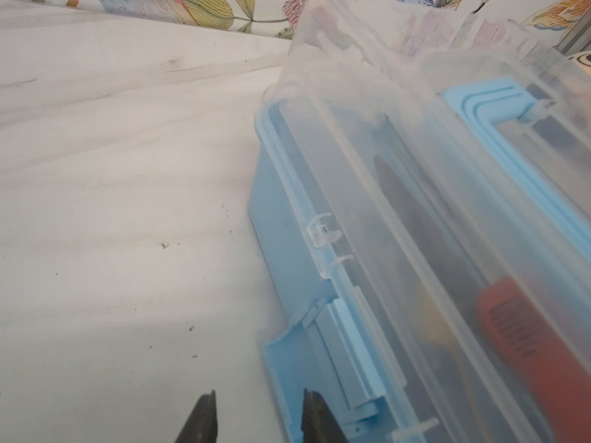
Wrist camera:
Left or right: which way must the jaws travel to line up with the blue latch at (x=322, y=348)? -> Right, I think.
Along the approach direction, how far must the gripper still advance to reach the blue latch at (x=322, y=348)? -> 2.4 cm from the fingertips.
